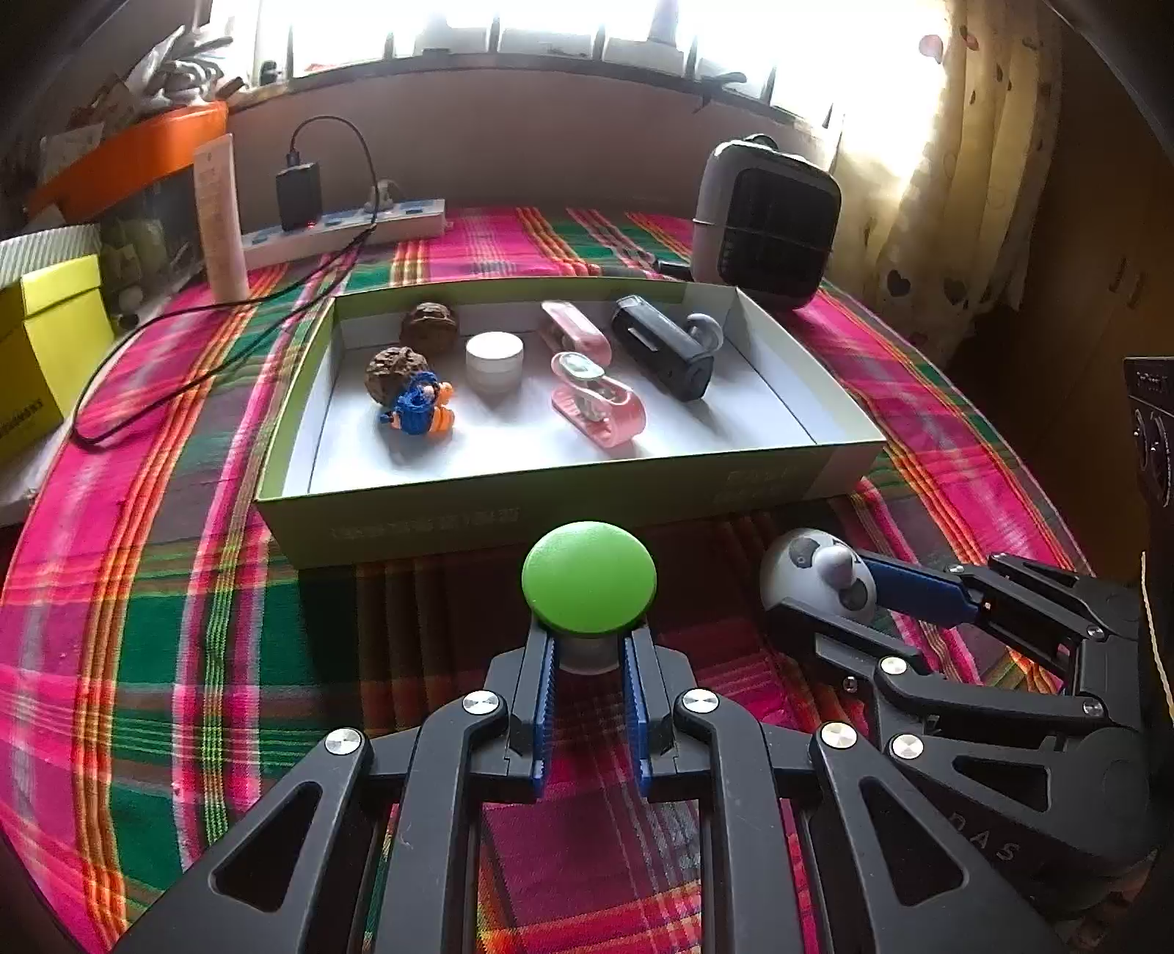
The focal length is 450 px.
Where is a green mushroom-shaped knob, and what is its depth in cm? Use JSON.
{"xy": [589, 577], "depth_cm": 11.1}
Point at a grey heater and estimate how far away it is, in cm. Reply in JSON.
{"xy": [767, 220], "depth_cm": 27.2}
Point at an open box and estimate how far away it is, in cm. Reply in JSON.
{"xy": [456, 514], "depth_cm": 13.1}
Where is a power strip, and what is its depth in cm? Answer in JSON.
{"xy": [345, 227], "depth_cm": 32.6}
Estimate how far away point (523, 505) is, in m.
0.14
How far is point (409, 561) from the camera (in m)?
0.14
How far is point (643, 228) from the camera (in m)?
0.46
